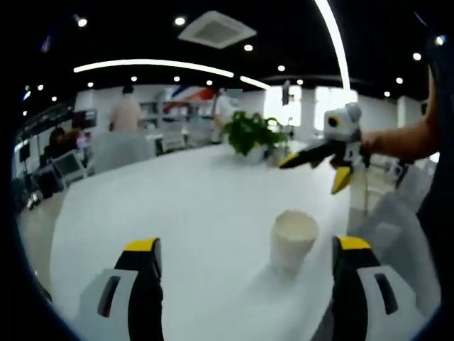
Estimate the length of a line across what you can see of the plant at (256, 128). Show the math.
Real size ≈ 29.1 cm
Edge pixels: (231, 144), (274, 118)
Size in pixels = sqrt((274 - 231)^2 + (144 - 118)^2) = 50 px
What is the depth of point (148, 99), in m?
3.857
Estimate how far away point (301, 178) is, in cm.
68.5
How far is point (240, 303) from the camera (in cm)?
17.4
